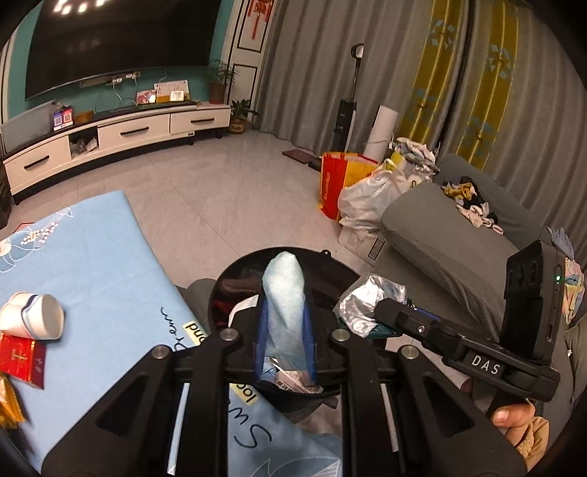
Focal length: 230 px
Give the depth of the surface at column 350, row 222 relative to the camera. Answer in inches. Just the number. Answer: 37.6
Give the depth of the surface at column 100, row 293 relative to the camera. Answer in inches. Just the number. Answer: 8.0
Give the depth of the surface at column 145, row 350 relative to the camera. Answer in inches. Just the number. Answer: 6.9
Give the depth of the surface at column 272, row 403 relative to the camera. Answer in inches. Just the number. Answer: 7.2
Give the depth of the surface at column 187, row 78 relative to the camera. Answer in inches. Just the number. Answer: 59.9
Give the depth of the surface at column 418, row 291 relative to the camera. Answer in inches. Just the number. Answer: 24.4
